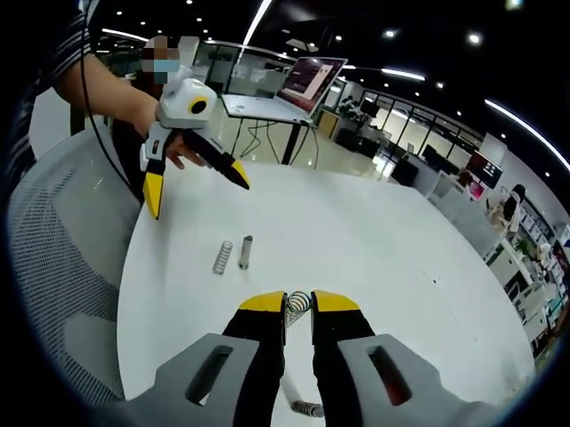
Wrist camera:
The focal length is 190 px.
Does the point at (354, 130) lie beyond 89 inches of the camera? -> Yes.
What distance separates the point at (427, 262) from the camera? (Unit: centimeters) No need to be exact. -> Close to 39 centimeters.
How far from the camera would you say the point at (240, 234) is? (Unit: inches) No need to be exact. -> Depth: 12 inches.
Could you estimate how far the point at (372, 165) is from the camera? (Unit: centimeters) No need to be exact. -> It's 444 centimeters away.
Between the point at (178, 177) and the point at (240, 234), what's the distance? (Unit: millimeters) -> Looks like 219 millimeters.
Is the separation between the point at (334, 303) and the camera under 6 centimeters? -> No.
